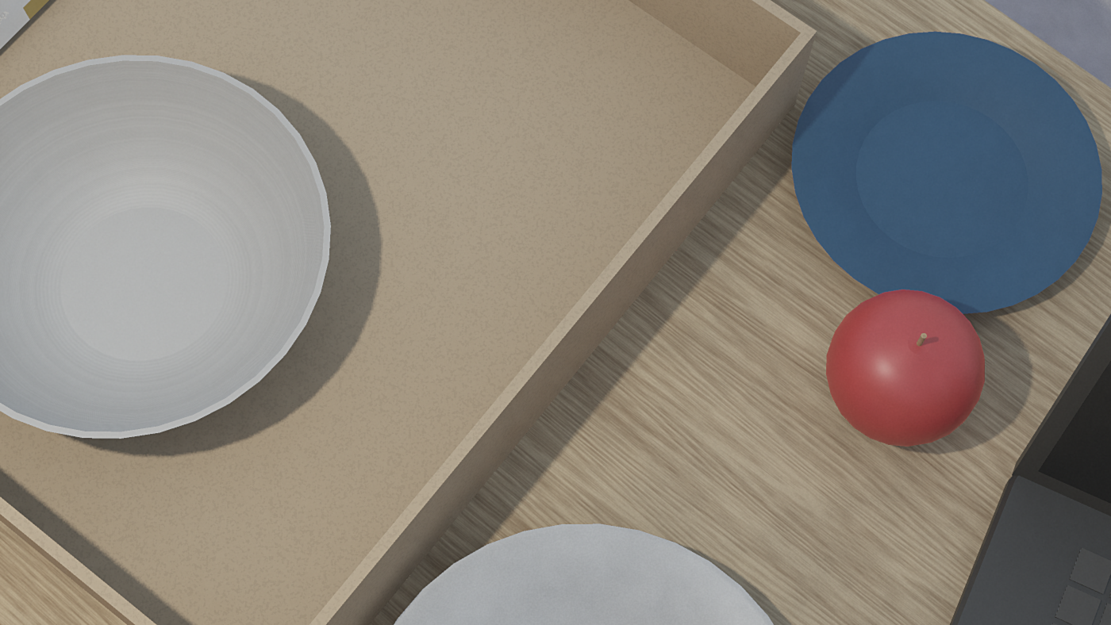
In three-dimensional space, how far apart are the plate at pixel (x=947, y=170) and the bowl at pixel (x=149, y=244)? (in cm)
About 39.1 cm
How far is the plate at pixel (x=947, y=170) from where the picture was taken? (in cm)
About 92.7 cm
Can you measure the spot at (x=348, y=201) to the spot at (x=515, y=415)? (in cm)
About 15.5 cm
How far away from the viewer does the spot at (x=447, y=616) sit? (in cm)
About 83.2 cm
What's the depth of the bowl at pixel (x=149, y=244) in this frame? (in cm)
About 90.3 cm
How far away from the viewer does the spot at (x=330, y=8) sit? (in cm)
About 95.5 cm
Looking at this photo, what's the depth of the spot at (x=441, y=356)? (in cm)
About 89.0 cm
